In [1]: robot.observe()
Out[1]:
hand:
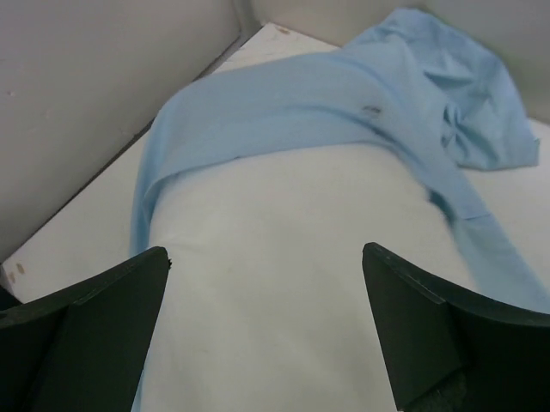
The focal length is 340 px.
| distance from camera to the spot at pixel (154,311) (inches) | 5.2 |
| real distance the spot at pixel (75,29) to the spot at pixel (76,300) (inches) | 25.4 |
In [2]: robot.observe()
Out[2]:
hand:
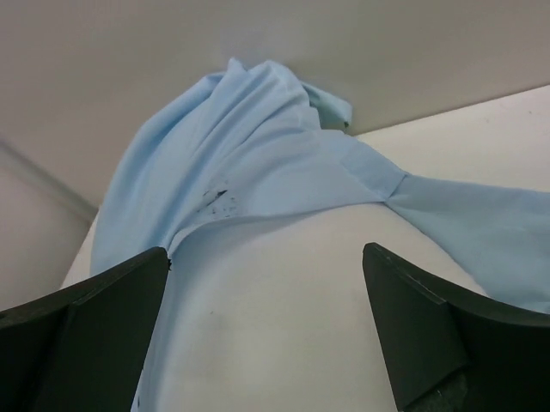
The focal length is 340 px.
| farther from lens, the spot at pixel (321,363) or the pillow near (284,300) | pillow near (284,300) |
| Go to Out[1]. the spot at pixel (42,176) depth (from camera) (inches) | 25.6 |
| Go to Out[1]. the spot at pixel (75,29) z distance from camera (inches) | 22.2 |
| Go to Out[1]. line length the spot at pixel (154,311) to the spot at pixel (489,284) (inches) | 13.0 |
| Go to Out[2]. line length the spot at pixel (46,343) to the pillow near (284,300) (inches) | 13.1 |
